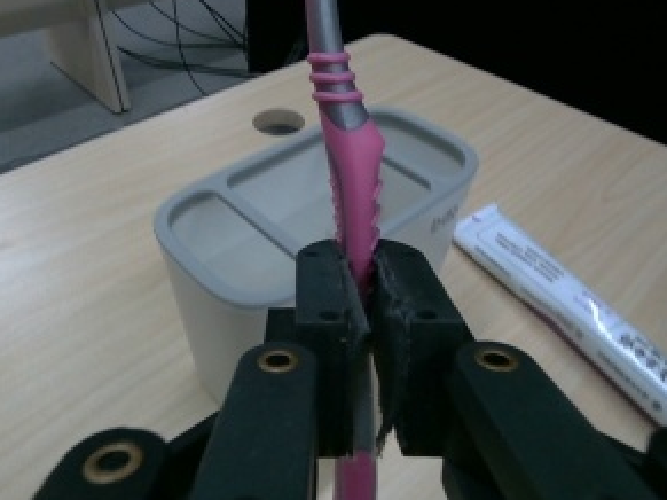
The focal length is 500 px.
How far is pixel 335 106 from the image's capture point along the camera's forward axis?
0.294ft

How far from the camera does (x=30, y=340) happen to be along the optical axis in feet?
0.93

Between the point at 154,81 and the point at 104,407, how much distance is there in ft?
5.86

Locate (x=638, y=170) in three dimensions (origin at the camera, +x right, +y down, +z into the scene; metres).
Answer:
(0.275, -0.071, 0.455)

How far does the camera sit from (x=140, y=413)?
257 millimetres

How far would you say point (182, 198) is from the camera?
0.21 meters

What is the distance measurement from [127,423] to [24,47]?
2246 millimetres

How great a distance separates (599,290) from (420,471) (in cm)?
18.9

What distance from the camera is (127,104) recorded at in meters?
1.66

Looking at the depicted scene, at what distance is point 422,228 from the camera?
22.4 centimetres

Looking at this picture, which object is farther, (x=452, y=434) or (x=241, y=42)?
(x=241, y=42)

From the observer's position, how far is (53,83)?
1.77 m

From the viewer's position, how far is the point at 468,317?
319mm

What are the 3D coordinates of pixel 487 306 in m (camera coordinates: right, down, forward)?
(0.100, 0.037, 0.328)

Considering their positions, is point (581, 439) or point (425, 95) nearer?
point (581, 439)

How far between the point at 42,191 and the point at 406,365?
15.32 inches

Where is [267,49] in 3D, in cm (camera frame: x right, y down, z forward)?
(-21.7, -65.4, 160.6)

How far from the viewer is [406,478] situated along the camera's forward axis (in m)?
0.24

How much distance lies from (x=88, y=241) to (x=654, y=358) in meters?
0.36

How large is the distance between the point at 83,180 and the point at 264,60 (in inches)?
53.85

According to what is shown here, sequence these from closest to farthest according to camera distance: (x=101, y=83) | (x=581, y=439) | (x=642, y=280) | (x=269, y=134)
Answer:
(x=581, y=439), (x=642, y=280), (x=269, y=134), (x=101, y=83)

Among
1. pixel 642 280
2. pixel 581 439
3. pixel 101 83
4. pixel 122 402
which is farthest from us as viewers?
pixel 101 83

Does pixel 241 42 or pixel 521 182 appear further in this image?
pixel 241 42
